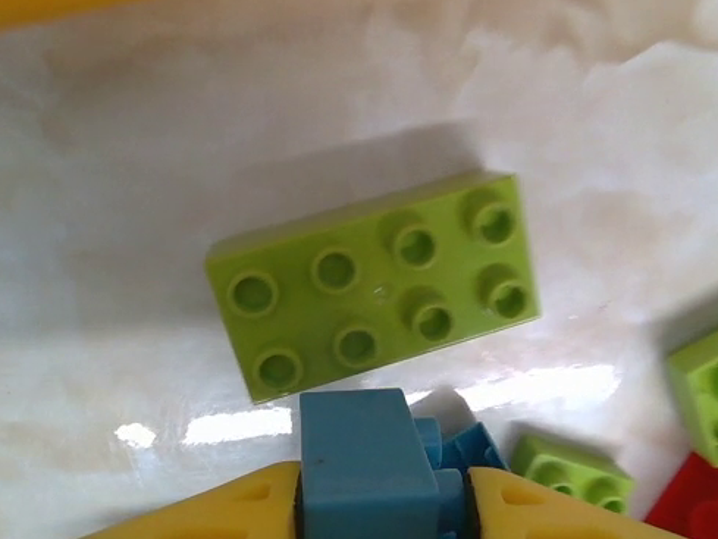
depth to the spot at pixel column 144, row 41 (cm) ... 12
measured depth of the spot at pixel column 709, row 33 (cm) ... 13
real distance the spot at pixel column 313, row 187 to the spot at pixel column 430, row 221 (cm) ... 3
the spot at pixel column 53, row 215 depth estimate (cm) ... 12
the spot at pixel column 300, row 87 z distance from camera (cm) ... 12
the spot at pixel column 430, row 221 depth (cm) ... 11
